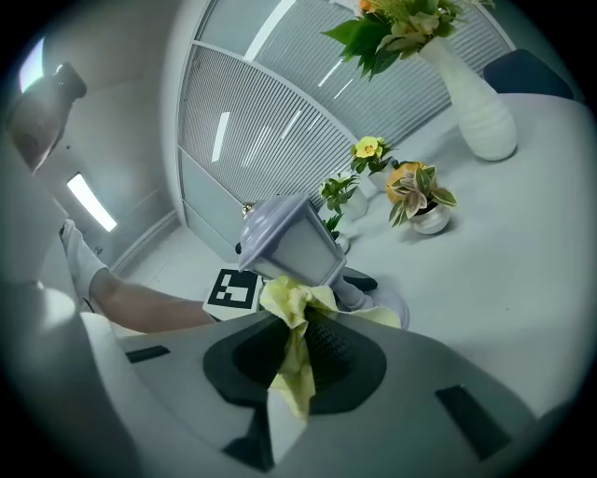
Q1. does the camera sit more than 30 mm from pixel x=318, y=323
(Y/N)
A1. Y

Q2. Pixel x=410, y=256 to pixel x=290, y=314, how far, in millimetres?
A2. Pixel x=410, y=256 and pixel x=290, y=314 sit about 185 mm from each other.

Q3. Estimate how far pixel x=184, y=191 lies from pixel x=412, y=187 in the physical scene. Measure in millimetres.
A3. The actual distance between pixel x=412, y=187 and pixel x=184, y=191 is close to 2743 mm.

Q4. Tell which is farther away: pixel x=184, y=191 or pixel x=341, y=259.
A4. Given pixel x=184, y=191 and pixel x=341, y=259, the farther one from the lens is pixel x=184, y=191.

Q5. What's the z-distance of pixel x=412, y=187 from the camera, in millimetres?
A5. By my estimate, pixel x=412, y=187 is 144 mm from the camera.

